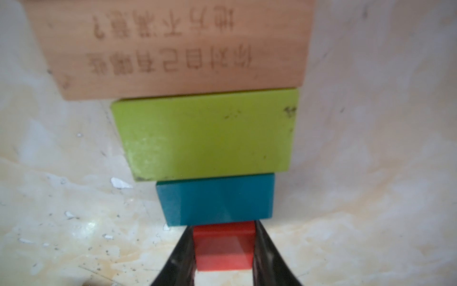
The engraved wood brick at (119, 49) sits 4 centimetres from the camera.
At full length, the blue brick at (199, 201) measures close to 5 centimetres.
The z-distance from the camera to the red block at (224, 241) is 8 centimetres.
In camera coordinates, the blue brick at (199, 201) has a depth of 7 centimetres.
